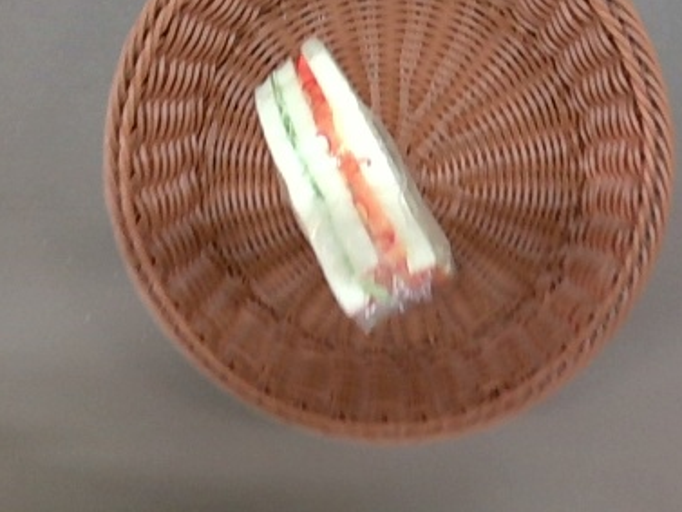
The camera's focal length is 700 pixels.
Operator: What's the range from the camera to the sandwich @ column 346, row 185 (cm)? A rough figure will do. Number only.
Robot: 33
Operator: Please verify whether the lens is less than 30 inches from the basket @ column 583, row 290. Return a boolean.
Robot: True
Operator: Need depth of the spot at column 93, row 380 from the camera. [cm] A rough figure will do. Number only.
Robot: 47
